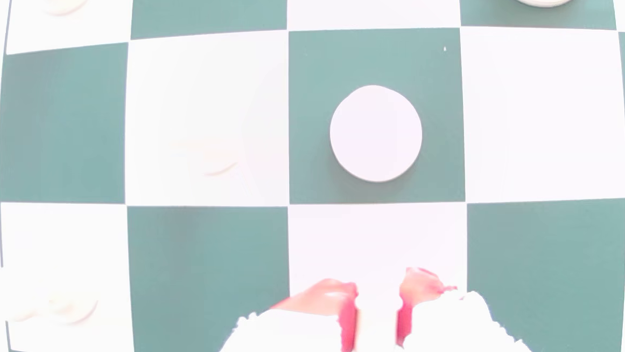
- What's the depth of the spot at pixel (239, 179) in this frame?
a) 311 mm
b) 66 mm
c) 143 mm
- c) 143 mm
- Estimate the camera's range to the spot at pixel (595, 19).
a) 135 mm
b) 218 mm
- a) 135 mm
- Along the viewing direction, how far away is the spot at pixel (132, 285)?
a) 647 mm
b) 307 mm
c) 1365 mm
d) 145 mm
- d) 145 mm
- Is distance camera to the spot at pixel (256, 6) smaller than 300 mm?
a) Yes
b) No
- a) Yes
